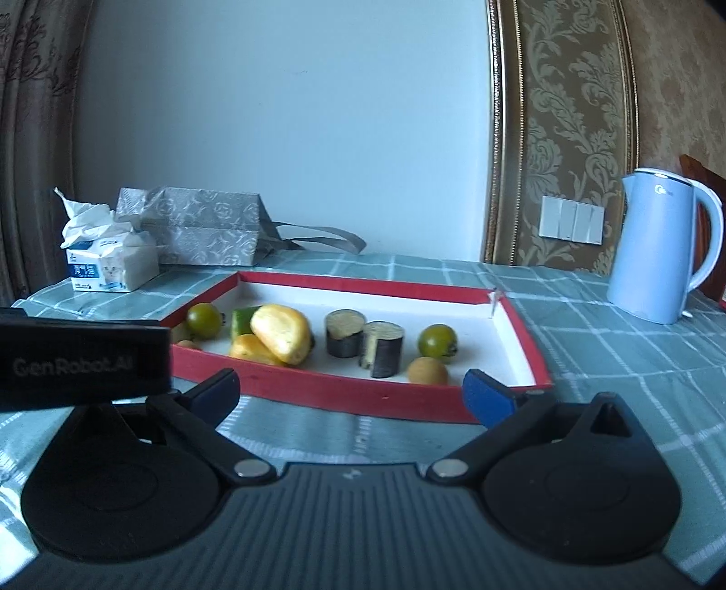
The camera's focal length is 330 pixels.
the depth at the spot at [606, 174], in mm? Number only. 583
the depth at the spot at [554, 341], in mm? Number only. 320
the depth at the spot at [418, 286], in mm? Number only. 380
the depth at the spot at [405, 232], in mm? Number only. 779
the depth at the spot at [385, 231], in mm? Number only. 785
